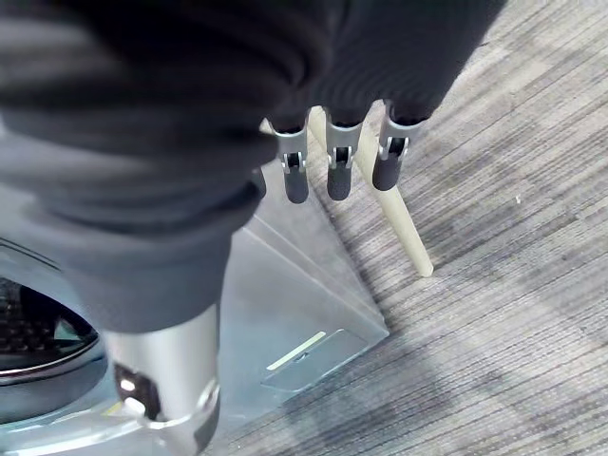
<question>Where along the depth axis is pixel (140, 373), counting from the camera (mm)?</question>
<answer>77</answer>
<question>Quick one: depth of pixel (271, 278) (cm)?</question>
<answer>27.3</answer>
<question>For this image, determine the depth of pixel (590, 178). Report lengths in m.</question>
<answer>0.428</answer>
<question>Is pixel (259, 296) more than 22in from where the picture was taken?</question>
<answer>nope</answer>
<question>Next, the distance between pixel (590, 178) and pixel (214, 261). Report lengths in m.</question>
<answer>0.583</answer>
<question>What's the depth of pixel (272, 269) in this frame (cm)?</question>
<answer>26.5</answer>
